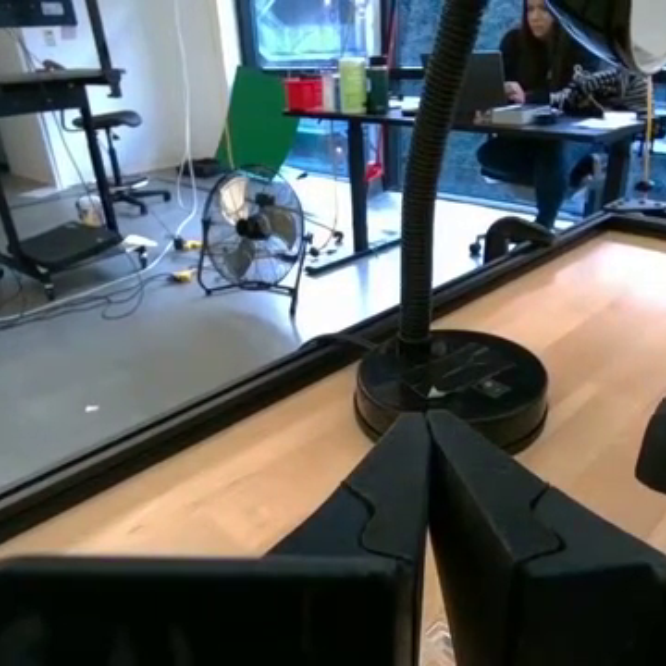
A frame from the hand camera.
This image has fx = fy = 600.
gripper advance to level with the black desk lamp: 25.9 centimetres
the black desk lamp lateral position vs fingertips: 5.0 centimetres to the right
